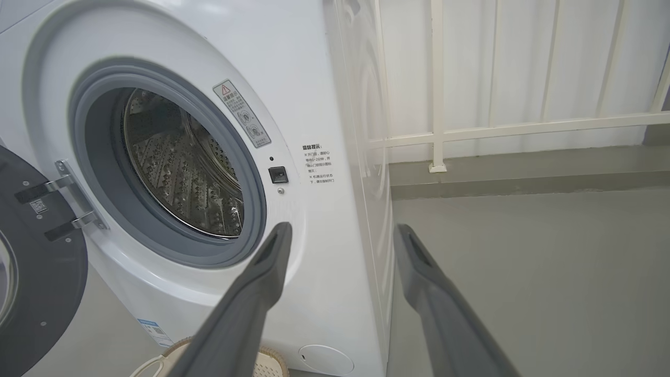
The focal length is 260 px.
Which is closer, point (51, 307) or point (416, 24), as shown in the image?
point (51, 307)

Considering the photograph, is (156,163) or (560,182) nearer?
(156,163)

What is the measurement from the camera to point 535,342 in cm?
50.0

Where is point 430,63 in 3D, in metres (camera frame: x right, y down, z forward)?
(0.349, -0.448, 0.922)

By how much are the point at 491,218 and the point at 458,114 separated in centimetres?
40.8

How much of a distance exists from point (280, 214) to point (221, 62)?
0.632 ft

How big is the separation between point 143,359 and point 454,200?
1.12 metres

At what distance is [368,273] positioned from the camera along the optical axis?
1.146 feet

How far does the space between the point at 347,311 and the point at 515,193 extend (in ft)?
3.04

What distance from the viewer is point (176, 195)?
0.64 m

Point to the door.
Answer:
[37,283]

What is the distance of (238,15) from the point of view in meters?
0.23

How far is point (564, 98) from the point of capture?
0.88m

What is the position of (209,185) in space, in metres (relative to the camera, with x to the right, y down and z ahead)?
(-0.351, -0.007, 0.725)

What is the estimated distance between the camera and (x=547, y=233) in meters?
0.77

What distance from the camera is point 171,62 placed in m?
0.28

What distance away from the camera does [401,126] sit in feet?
3.45

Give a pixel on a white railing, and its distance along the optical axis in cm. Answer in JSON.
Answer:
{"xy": [498, 130], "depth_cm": 94.2}

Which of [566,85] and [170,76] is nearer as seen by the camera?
[170,76]
